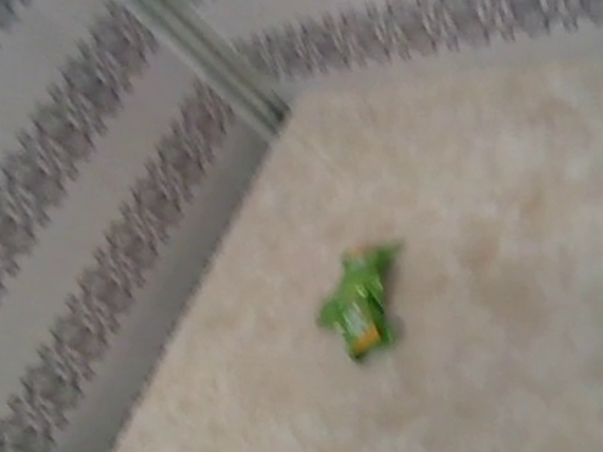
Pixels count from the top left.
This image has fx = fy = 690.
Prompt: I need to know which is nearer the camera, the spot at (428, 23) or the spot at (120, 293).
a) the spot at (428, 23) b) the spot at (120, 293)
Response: a) the spot at (428, 23)

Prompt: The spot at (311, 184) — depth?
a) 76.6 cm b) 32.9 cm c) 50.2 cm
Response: a) 76.6 cm

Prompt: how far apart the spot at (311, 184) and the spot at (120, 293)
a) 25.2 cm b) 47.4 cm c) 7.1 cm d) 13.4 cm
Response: a) 25.2 cm

